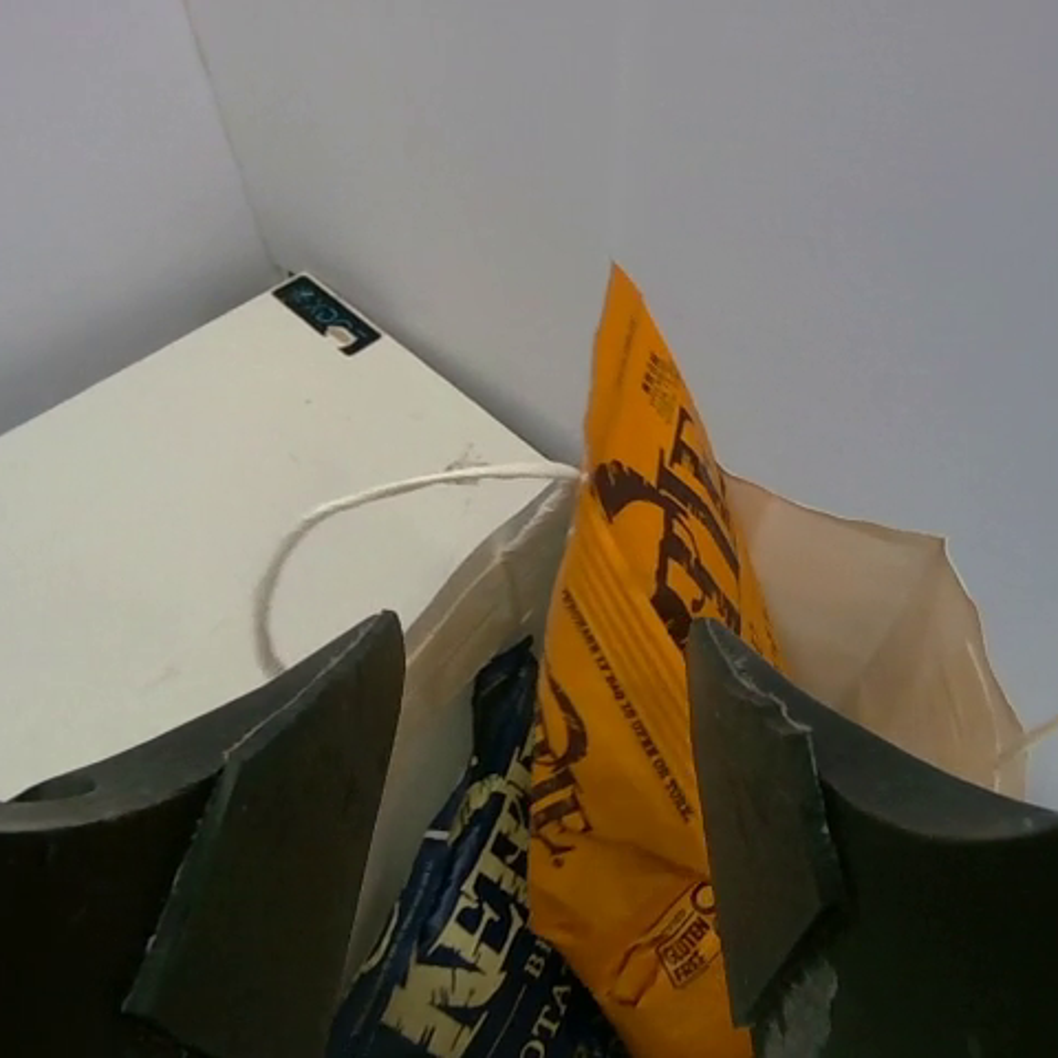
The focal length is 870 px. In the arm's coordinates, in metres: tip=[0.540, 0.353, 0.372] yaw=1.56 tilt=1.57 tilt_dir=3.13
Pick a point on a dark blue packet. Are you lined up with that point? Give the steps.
Dark blue packet: at (452, 948)
Where the gripper would land if lowered straight down: (546, 733)
Error right in the picture: about -0.030 m
Error up in the picture: about -0.011 m
Picture right, in the arm's axes = (cos(yaw), sin(yaw)) = (cos(1.56), sin(1.56)) = (0.011, 1.000)
Picture up, in the arm's axes = (-sin(yaw), cos(yaw)) = (-1.000, 0.011)
Move = error right * picture right + error up * picture up = -0.030 * (0.011, 1.000) + (-0.011) * (-1.000, 0.011) = (0.011, -0.030) m
Goal = tip + move = (0.540, 0.353) + (0.011, -0.030) = (0.551, 0.323) m
Distance to move = sqrt(0.011^2 + (-0.030)^2) = 0.032 m
Lined up (within 0.02 m)? 0.032 >= 0.02, so no
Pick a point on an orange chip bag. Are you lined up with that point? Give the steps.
Orange chip bag: at (646, 728)
Where the gripper would land if lowered straight down: (546, 733)
Error right in the picture: about 0.021 m
Error up in the picture: about -0.001 m
Picture right, in the arm's axes = (cos(yaw), sin(yaw)) = (cos(1.56), sin(1.56)) = (0.011, 1.000)
Picture up, in the arm's axes = (-sin(yaw), cos(yaw)) = (-1.000, 0.011)
Move = error right * picture right + error up * picture up = 0.021 * (0.011, 1.000) + (-0.001) * (-1.000, 0.011) = (0.001, 0.021) m
Goal = tip + move = (0.540, 0.353) + (0.001, 0.021) = (0.541, 0.374) m
Distance to move = sqrt(0.001^2 + 0.021^2) = 0.021 m
Lined up (within 0.02 m)? 0.021 >= 0.02, so no
